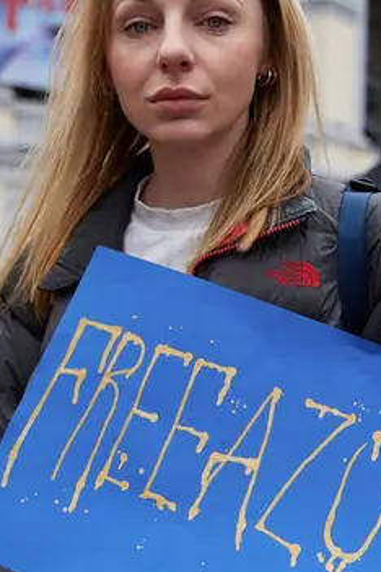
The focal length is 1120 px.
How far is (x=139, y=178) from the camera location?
154 cm

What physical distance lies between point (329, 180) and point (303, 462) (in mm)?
398

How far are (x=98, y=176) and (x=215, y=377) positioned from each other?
38 centimetres

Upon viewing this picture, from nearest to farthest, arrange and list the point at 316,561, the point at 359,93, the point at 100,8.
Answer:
the point at 316,561
the point at 100,8
the point at 359,93

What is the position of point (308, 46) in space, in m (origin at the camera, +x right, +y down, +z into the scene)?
(0.15, -0.31, 1.45)

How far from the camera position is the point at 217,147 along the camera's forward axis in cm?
143

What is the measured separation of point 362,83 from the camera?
73.3 ft

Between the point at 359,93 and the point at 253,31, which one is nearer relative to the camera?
the point at 253,31

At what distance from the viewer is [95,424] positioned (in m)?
1.34

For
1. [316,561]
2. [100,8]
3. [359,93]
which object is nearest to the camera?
[316,561]

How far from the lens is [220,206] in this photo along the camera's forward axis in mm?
1416

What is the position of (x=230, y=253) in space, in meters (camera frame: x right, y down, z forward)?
(0.05, -0.04, 1.37)

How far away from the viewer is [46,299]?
1464 mm

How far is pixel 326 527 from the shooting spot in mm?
1235

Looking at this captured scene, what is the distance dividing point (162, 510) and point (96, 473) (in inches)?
3.7

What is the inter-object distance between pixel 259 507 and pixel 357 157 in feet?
69.8

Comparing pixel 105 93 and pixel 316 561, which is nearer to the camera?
pixel 316 561

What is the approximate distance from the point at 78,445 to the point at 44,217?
34cm

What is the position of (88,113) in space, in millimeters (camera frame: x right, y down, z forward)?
(-139, -235, 1535)

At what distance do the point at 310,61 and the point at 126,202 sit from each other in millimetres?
306

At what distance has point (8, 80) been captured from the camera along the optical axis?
62.4 ft

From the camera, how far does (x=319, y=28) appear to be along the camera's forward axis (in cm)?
2112
